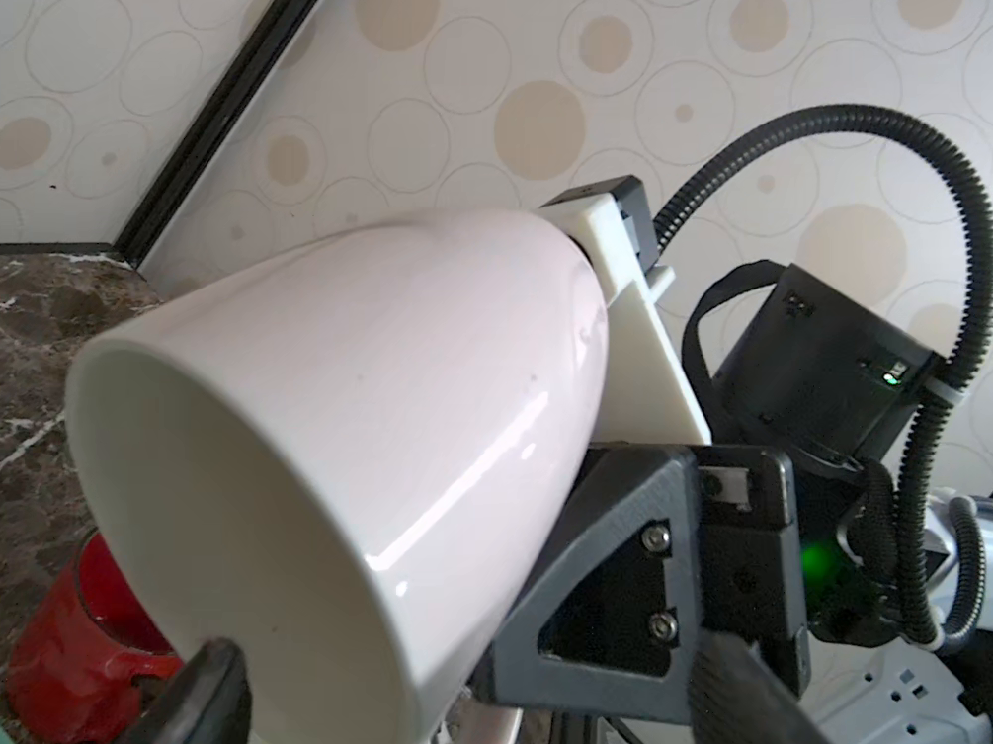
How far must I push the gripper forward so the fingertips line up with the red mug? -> 16.9cm or so.
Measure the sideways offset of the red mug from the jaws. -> 19.5cm to the left.
